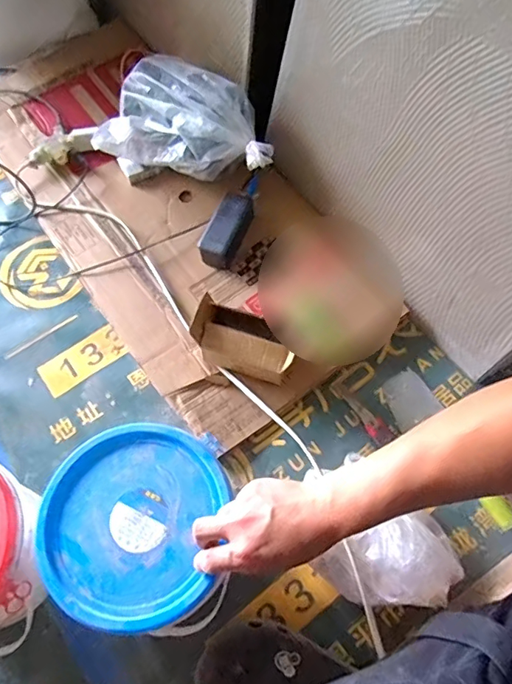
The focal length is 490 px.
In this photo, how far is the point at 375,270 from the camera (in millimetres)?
830

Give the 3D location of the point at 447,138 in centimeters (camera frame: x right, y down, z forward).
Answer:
(25.8, -27.4, 65.5)

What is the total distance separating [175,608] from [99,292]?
0.532 meters

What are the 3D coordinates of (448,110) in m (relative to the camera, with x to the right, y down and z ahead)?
(0.251, -0.302, 0.634)

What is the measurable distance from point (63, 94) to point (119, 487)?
889 mm

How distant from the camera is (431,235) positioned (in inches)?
28.90

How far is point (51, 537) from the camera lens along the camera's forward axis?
51.5 cm

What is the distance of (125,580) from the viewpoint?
501 millimetres

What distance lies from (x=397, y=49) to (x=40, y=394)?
0.732 metres

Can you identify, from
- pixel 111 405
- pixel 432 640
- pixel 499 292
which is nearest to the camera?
pixel 432 640

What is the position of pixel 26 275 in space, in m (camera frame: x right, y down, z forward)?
(-0.417, -0.120, 0.883)

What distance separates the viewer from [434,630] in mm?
410

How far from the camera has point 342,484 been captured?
439 millimetres

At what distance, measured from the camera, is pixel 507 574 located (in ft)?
2.097

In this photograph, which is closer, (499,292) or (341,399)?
(499,292)

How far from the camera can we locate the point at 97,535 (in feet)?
1.700

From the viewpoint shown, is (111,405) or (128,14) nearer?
(111,405)

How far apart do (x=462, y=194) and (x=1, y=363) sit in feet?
2.512

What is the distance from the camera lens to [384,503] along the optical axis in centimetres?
42.1

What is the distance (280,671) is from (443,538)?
10.03 inches

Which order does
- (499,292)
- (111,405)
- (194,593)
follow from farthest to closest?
(111,405), (499,292), (194,593)

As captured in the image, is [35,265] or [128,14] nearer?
[35,265]

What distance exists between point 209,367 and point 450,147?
472mm
